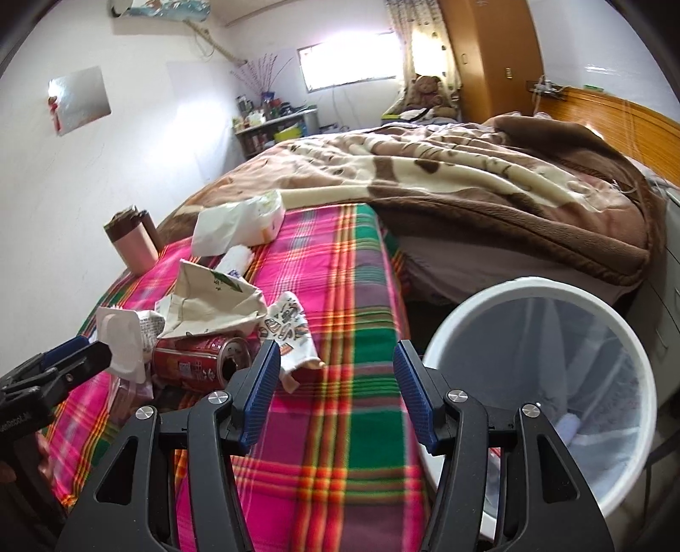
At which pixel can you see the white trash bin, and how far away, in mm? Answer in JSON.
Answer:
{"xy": [531, 293], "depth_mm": 208}

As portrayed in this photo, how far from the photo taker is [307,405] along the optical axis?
0.591ft

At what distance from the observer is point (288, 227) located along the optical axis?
0.413 m

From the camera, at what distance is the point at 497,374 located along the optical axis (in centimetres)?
23.9

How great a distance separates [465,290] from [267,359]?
461 mm

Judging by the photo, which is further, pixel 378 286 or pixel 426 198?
pixel 426 198

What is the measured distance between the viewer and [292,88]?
207.0 centimetres

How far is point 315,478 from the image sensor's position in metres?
0.133

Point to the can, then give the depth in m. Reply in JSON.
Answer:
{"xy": [198, 361], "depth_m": 0.170}

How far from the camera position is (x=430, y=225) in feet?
1.428

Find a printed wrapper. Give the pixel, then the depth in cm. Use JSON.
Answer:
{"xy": [289, 325], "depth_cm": 20.8}

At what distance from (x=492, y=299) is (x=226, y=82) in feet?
9.094

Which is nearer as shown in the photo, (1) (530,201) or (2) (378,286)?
(2) (378,286)

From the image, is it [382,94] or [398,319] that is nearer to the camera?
[398,319]

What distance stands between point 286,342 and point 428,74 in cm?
262.6

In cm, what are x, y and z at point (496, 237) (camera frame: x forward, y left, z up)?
(40.5, -29.5, 8.0)

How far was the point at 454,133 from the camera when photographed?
86.6 centimetres

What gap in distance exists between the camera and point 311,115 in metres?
2.087

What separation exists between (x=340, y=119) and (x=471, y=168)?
218.9 cm

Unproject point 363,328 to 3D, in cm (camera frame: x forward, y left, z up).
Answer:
(22.5, -2.6, -4.0)
